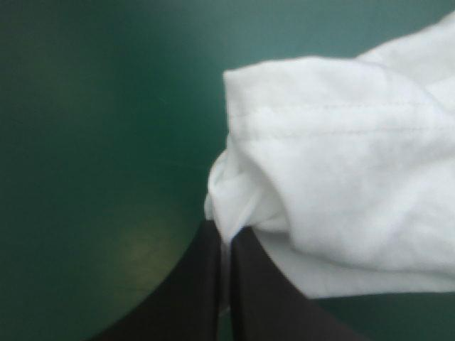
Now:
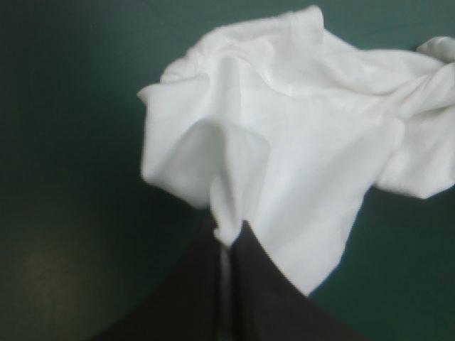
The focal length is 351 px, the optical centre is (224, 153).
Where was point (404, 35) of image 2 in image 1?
out of view
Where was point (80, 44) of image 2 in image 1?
out of view
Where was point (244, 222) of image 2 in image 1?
moved
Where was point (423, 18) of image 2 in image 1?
out of view
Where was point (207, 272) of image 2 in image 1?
on the gripper
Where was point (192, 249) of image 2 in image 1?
on the gripper
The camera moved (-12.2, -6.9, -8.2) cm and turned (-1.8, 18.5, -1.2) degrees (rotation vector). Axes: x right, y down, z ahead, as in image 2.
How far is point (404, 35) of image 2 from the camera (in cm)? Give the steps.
In image 1: out of view, so can't triangulate
Estimated depth ≈ 26.0 cm
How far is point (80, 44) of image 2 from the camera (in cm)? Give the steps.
In image 1: out of view, so can't triangulate
Estimated depth ≈ 22.7 cm
